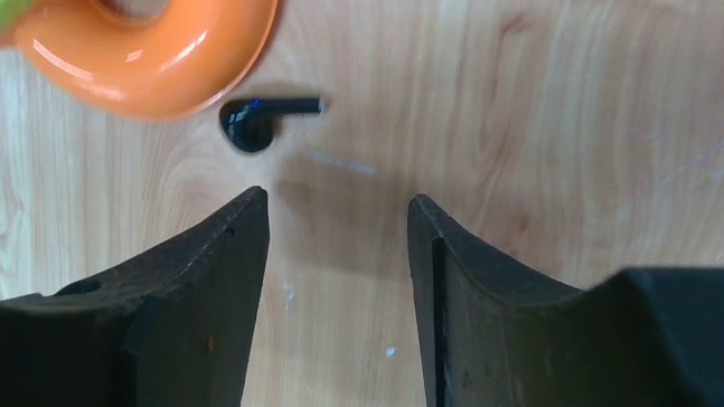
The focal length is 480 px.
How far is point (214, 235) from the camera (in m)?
0.10
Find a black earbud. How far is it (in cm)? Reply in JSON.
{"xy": [246, 116], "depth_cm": 14.7}
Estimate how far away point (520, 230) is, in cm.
14.7
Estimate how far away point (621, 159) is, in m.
0.14
